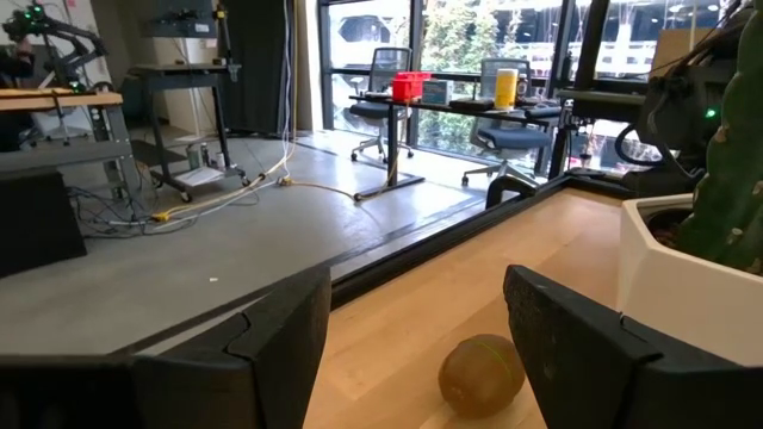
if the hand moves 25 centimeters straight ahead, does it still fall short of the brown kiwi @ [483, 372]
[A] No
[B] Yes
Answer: [A] No
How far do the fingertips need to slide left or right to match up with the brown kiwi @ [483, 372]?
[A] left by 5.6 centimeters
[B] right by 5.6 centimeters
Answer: [B] right by 5.6 centimeters
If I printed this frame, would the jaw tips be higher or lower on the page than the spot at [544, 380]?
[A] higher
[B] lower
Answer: [A] higher
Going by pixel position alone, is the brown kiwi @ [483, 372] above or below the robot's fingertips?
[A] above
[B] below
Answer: [B] below
